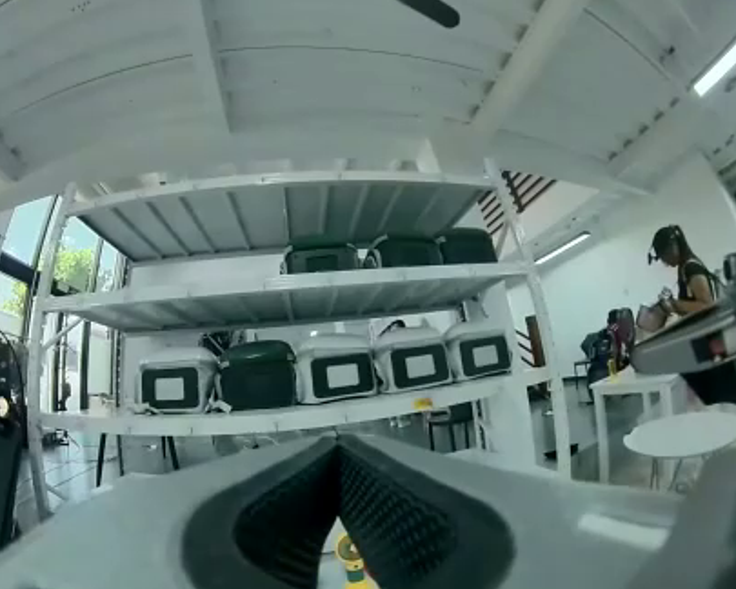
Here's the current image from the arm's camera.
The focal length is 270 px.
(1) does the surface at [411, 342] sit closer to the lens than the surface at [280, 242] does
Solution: yes
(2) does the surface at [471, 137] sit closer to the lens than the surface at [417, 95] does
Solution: no
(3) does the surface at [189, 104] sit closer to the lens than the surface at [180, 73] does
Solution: no
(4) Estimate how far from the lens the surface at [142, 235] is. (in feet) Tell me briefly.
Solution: The surface at [142, 235] sits 3.5 ft from the camera.
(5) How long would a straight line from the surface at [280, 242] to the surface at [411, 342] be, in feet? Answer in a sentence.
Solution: In the real scene, the surface at [280, 242] and the surface at [411, 342] are separated by 2.9 ft, point to point.
